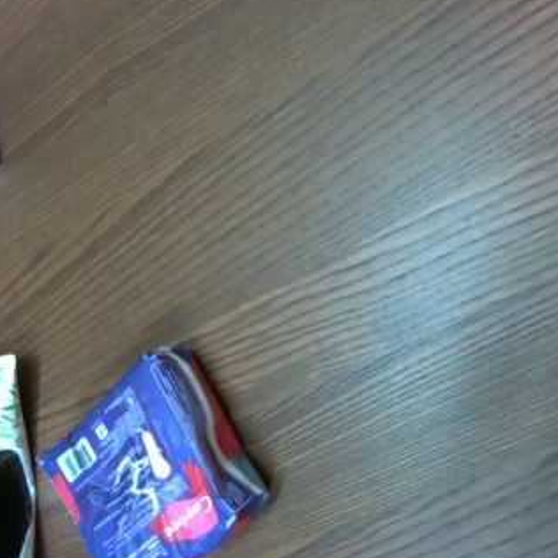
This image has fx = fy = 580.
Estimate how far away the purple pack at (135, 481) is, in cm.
39.2
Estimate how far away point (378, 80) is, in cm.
38.3
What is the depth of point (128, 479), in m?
0.367
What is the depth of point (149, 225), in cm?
44.1
